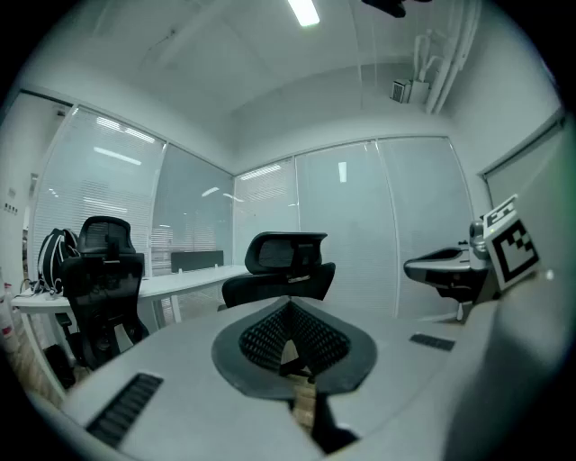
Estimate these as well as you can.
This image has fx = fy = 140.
- How distant is the chair seen at (283, 266) from the point at (285, 255)? [m] Use a full sentence.
- The real-world distance between the point at (285, 255) and the chair seen at (283, 266) is approximately 0.04 m.
- Which has the larger distance to the camera, the point at (285, 255) or the point at (294, 194)? Use a full sentence.
- Comparing the point at (285, 255) with the point at (294, 194), the object at greater depth is the point at (294, 194).
- Is it the chair seen at (283, 266) or the point at (232, 135) that's farther from the camera? Use a full sentence.
- Of the chair seen at (283, 266) and the point at (232, 135), the more distant from the viewpoint is the point at (232, 135).
- Please report how much more distance separates the camera from the point at (220, 200) than from the point at (407, 301). [m] Use a full sentence.
- From the camera, the point at (220, 200) is more distant than the point at (407, 301) by 0.88 m.
- If I drew a straight line from the point at (220, 200) to the point at (256, 198), how long would it be? [m] Use a full sentence.
- The point at (256, 198) lies at a distance from the point at (220, 200) of about 0.58 m.
